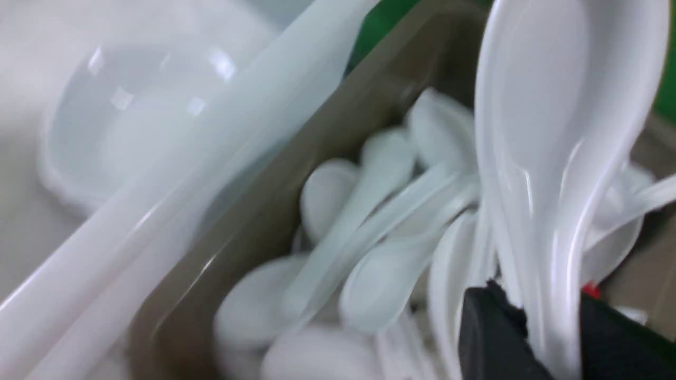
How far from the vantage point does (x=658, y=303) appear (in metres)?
0.263

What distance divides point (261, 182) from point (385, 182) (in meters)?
0.072

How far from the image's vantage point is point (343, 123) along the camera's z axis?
29.0 cm

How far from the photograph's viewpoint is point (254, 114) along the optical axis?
21.7 centimetres

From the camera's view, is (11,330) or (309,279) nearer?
(11,330)

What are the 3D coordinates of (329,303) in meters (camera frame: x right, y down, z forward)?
(-0.010, 0.056, 0.255)

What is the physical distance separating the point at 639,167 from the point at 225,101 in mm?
254

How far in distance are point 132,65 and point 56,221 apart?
12.1cm

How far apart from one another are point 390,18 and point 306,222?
16.3cm

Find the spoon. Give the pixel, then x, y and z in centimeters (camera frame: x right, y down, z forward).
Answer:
(559, 174), at (4.1, -0.5, 9.2)

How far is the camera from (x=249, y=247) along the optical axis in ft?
0.860

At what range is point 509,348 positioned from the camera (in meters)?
0.086

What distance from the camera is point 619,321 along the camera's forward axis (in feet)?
0.300

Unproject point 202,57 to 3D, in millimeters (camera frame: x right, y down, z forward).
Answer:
(-103, -101, 341)

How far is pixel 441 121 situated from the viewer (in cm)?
31.8

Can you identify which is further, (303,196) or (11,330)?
(303,196)

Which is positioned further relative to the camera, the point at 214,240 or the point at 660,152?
the point at 660,152

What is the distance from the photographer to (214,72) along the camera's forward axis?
337mm
